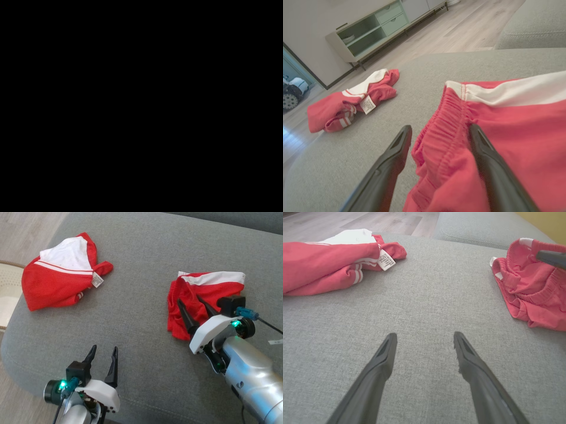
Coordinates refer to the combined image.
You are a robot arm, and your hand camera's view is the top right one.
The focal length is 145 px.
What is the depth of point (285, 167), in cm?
98.7
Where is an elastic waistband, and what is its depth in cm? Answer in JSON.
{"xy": [441, 138], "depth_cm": 9.0}
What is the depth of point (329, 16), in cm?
166.9
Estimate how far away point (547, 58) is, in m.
0.208
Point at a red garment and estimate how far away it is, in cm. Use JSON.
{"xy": [338, 108], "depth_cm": 24.6}
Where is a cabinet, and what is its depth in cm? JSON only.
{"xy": [382, 26], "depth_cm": 184.5}
